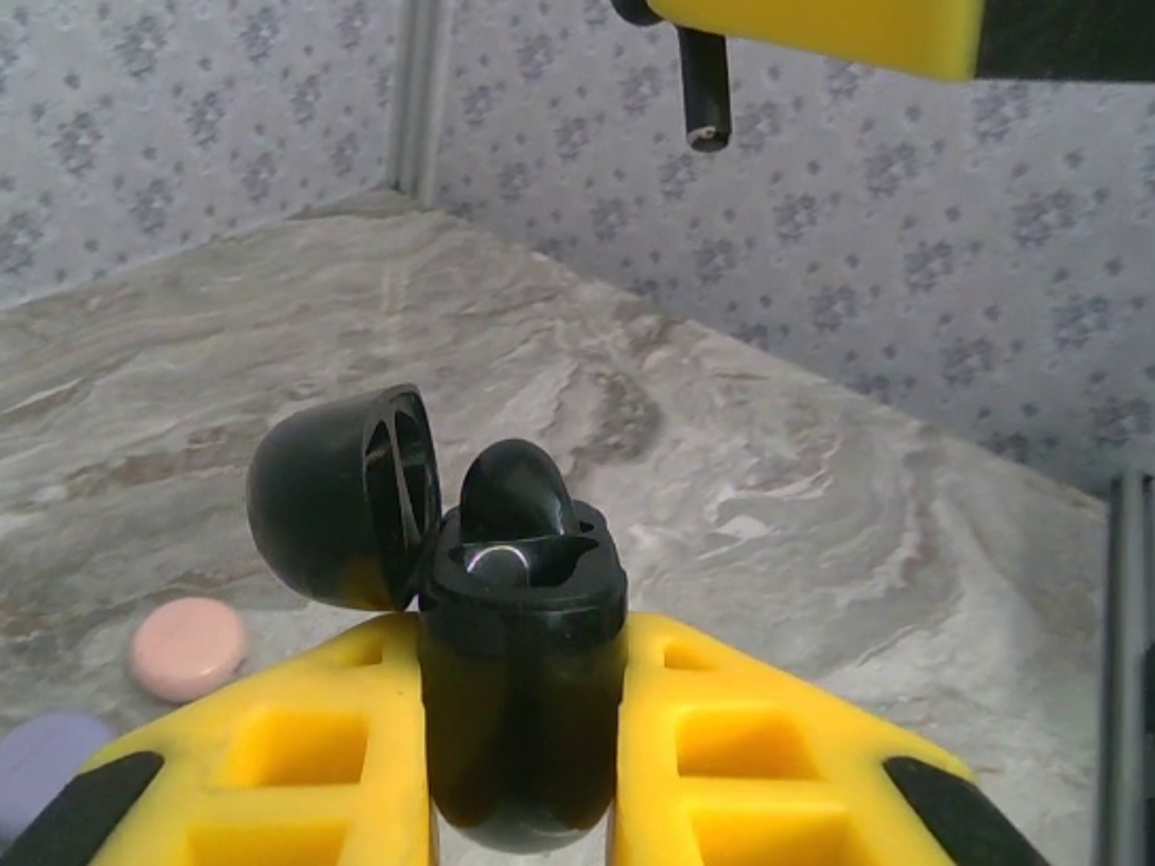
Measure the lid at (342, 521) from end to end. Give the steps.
Real span ≈ 2.0 cm
Edge pixels: (342, 402), (342, 605)
Span in pixels = 605 - 402 = 203 px
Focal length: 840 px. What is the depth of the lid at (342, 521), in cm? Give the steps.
Depth = focal length * real span / span in pixels = 840 * 2.0 / 203 = 8.3 cm
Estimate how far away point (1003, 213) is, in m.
0.640
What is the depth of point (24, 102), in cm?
57.3
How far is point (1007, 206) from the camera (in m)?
0.636
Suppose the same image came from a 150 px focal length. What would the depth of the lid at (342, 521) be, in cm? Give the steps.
Depth = focal length * real span / span in pixels = 150 * 2.0 / 203 = 1.5 cm
